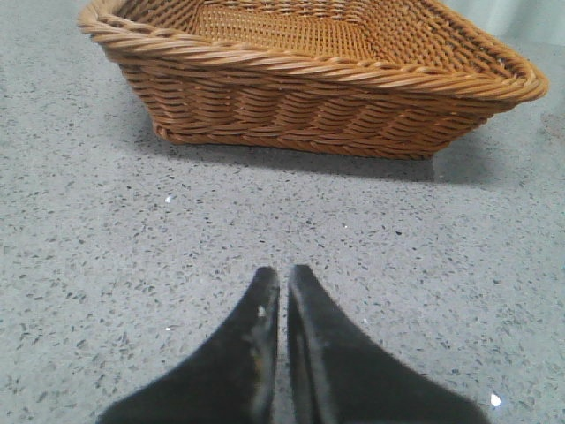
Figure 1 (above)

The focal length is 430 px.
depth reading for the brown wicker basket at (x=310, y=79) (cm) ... 20.2
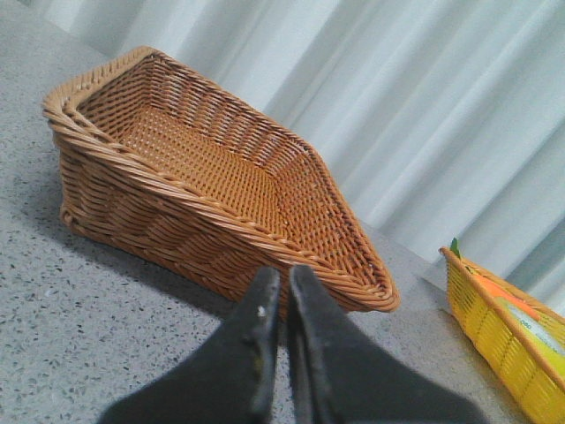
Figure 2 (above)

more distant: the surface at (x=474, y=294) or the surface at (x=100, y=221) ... surface at (x=474, y=294)
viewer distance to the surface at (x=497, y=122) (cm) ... 71.2
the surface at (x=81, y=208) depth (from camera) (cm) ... 23.8
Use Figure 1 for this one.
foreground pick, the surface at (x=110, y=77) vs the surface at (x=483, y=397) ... surface at (x=483, y=397)
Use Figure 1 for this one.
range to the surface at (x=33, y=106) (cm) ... 25.9
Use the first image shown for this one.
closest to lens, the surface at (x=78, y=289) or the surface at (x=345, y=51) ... surface at (x=78, y=289)
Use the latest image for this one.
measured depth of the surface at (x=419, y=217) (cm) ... 75.9
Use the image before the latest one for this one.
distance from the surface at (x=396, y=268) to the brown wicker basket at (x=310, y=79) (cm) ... 9.4
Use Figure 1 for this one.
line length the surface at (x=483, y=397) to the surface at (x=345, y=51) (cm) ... 31.6
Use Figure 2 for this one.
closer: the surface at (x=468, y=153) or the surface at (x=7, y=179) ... surface at (x=7, y=179)
